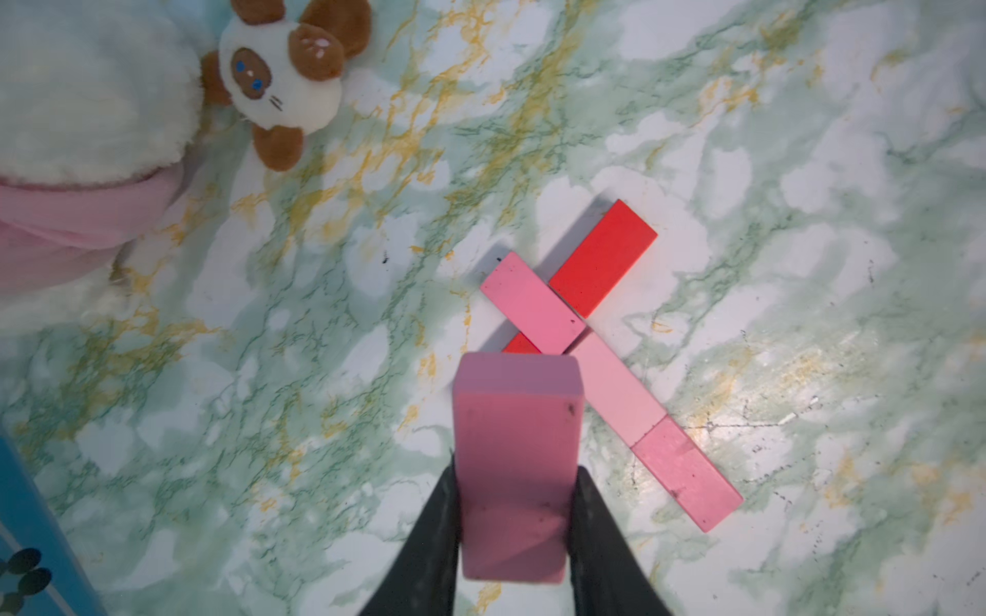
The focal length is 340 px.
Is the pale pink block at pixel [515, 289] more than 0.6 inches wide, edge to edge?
Yes
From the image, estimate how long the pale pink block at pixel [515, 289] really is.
About 2.4 inches
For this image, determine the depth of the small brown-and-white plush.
About 7.5 inches
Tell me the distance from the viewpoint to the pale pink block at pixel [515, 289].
About 8.0 inches
